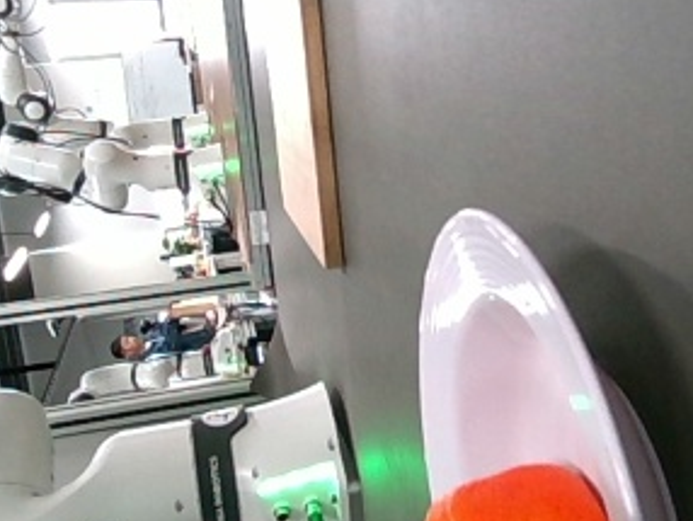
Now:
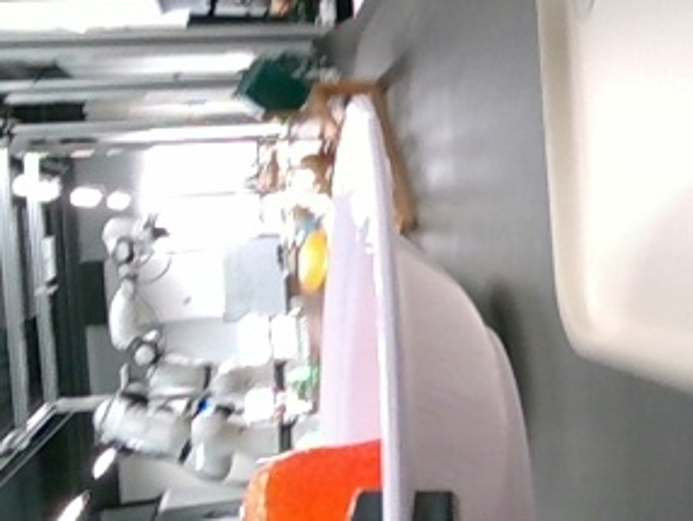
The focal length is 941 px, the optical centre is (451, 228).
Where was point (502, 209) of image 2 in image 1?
out of view
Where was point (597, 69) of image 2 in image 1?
out of view
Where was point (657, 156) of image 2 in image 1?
out of view
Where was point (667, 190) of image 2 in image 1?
out of view
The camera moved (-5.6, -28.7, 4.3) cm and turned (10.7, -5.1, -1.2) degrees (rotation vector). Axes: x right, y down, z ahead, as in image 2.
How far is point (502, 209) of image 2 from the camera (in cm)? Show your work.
Same point in image 1: out of view, so can't triangulate
Depth by eye ≈ 60.9 cm
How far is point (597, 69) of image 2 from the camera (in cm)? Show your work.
Same point in image 1: out of view, so can't triangulate
Depth by eye ≈ 42.0 cm
